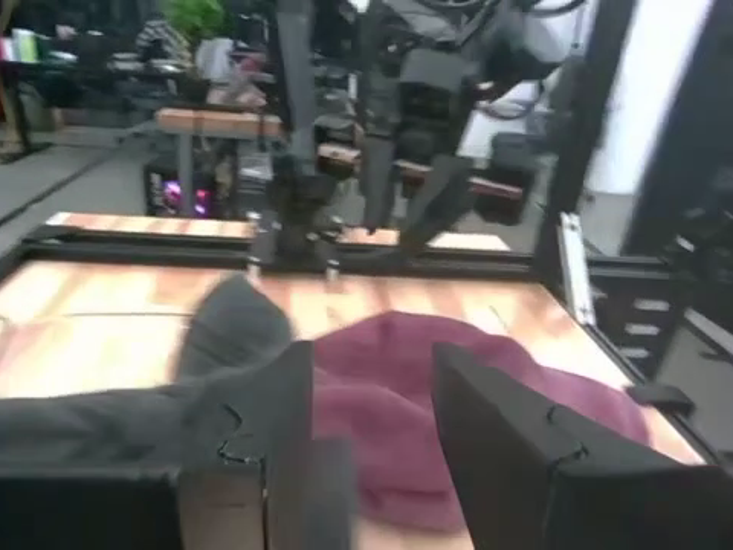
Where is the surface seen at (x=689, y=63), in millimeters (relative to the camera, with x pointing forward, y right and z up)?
(2743, 1708, 1122)

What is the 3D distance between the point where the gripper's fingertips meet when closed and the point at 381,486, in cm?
24.4

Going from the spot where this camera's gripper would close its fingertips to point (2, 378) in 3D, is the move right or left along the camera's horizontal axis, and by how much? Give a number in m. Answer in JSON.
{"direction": "left", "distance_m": 0.340}

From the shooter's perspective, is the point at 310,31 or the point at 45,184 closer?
the point at 310,31

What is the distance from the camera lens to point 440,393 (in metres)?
0.099

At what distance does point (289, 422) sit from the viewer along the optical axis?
73 mm

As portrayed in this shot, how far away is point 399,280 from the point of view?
0.703 m

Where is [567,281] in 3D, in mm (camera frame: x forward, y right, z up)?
(678, 266, -9)

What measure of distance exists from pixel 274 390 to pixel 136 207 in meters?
3.498

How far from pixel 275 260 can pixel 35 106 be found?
4928mm

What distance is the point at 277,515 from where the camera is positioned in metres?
0.068

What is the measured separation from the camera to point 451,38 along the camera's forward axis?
0.410 meters

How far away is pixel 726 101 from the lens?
250.6 cm

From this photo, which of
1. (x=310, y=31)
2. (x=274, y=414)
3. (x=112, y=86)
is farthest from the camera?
(x=112, y=86)

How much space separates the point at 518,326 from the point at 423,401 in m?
0.255

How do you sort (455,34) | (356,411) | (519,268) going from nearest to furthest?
1. (356,411)
2. (455,34)
3. (519,268)

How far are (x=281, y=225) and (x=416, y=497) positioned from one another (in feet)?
1.436

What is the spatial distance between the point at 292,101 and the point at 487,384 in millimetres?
569

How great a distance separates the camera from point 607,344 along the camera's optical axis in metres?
0.605

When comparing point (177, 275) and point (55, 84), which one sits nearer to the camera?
point (177, 275)

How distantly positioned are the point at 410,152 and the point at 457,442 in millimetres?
333

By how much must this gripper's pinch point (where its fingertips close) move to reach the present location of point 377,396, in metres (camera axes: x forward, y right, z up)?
(0.229, 0.005, -0.063)

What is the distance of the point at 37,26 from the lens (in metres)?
3.775

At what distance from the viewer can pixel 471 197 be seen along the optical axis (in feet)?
1.329

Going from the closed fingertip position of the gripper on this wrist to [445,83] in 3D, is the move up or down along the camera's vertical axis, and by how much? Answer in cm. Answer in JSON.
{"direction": "up", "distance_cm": 16.4}

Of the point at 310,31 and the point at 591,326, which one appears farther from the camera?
the point at 591,326

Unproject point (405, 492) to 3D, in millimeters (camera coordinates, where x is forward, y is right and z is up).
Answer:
(325, 25, -143)
